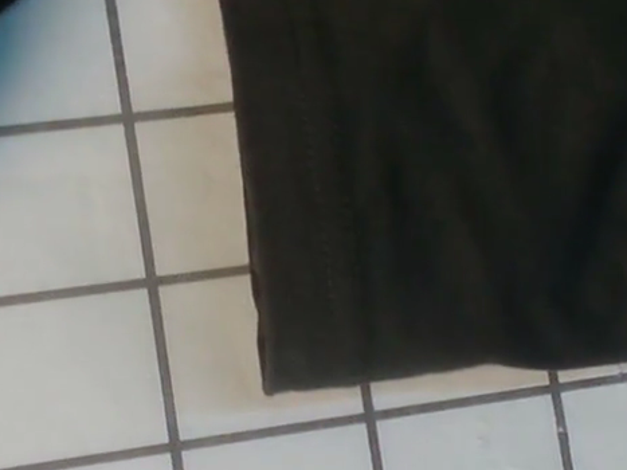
<question>Estimate the distance between the camera and pixel x=6, y=195. Tell me briefly.</question>
<answer>11.5 in from the camera.</answer>
<question>Where along the depth axis is pixel x=333, y=10, counting from the camera? Tell me briefly.</question>
<answer>The camera is 11.7 in from pixel x=333, y=10.</answer>
<question>Depth to pixel x=445, y=11, please. Tell me briefly.</question>
<answer>11.9 in or so.</answer>
<question>Pixel x=294, y=194 is less than 30 in from camera, true? Return a boolean.</question>
<answer>true</answer>
<question>Checking: how far is pixel x=129, y=101 from my camera right now? Tell me briefly.</question>
<answer>That's 11.7 in.</answer>
<question>Tell me the distance between pixel x=470, y=241 and pixel x=129, y=101. Tell me briefly.</question>
<answer>roughly 3.5 in</answer>
<question>From the camera, how far is pixel x=470, y=241? Tell me briefly.</question>
<answer>11.6 in, roughly.</answer>
